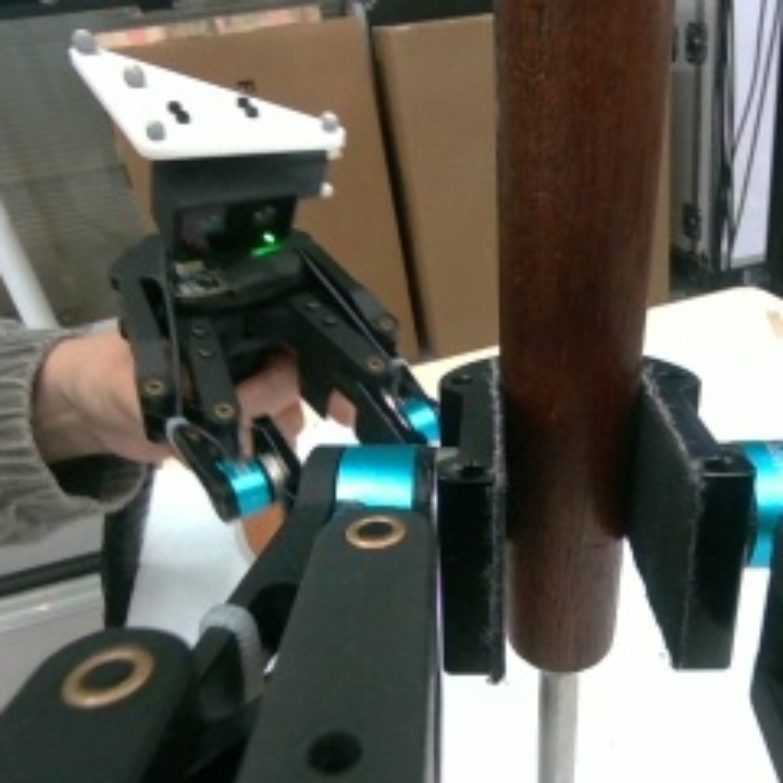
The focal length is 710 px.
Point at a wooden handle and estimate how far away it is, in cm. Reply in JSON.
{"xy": [582, 47], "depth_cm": 7.1}
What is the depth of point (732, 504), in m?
0.075
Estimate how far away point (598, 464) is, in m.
0.092
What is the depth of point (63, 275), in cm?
258.3
